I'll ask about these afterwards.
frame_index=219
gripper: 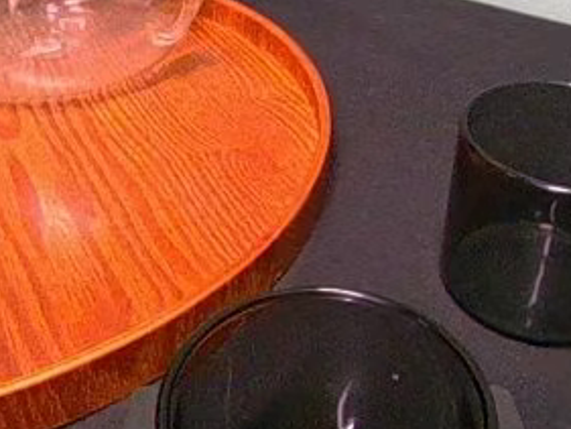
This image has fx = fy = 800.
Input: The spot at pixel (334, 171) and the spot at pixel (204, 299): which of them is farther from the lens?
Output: The spot at pixel (334, 171).
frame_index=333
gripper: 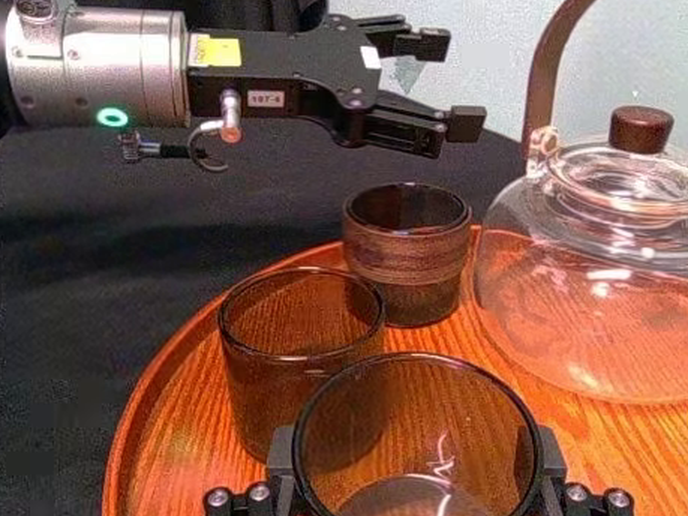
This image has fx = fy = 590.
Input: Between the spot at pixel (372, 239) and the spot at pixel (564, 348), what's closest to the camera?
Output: The spot at pixel (564, 348).
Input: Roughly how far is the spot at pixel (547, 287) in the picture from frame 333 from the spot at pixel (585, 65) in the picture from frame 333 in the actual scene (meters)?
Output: 0.36m.
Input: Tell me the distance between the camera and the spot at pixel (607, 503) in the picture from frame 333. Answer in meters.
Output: 0.14m.
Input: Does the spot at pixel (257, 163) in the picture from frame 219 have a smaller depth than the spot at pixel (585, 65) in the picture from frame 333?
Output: Yes.
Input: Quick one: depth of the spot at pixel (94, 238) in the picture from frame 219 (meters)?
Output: 0.29m.
